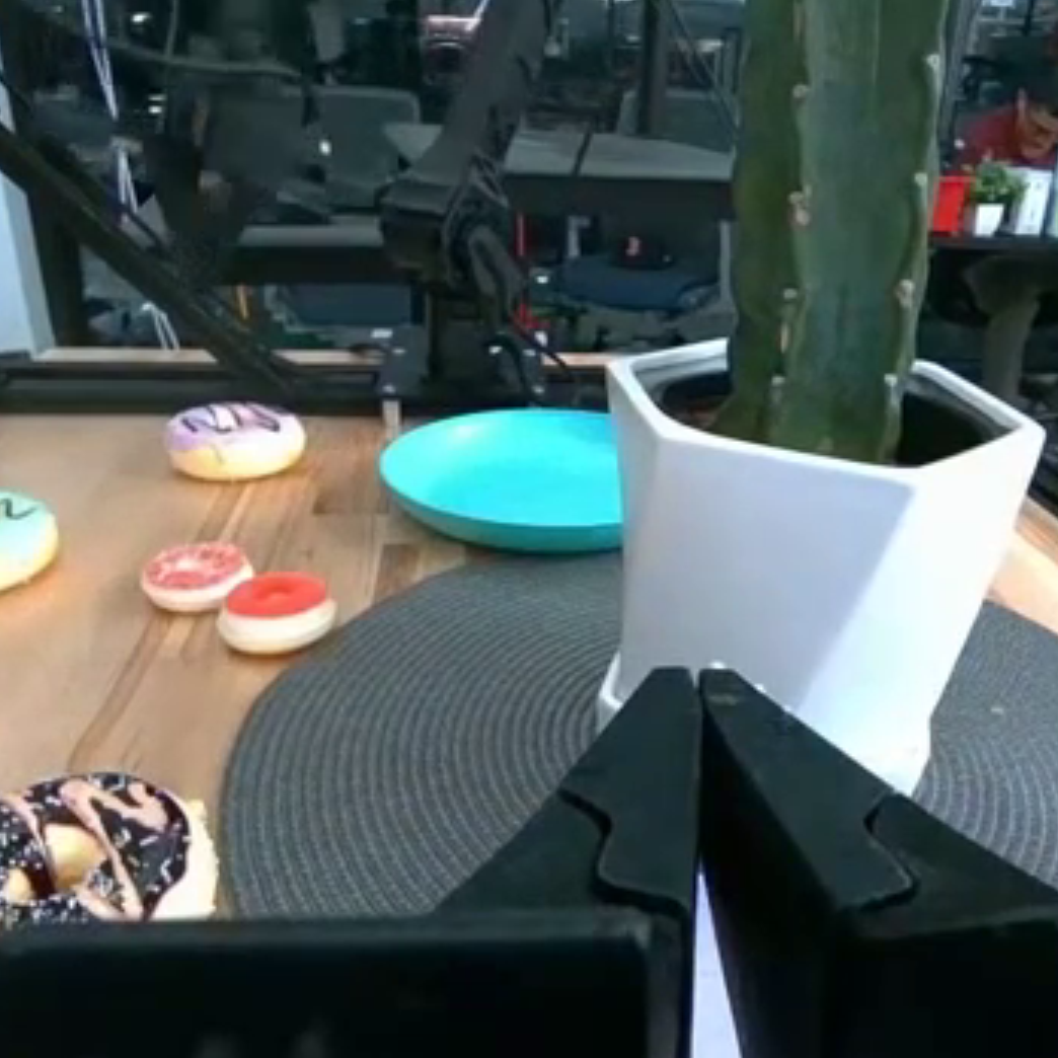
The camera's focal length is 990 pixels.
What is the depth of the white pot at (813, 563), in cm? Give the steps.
Physical size: about 11.9 cm
Edges: (624, 514), (987, 592)
Size in pixels = sqrt((987 - 624)^2 + (592 - 514)^2) = 371 px
Depth = focal length * physical size / size in pixels = 990 * 11.9 / 371 = 31.8 cm
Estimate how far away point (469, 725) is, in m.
0.391
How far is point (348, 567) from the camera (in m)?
0.517
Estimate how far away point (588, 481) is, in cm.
61.1
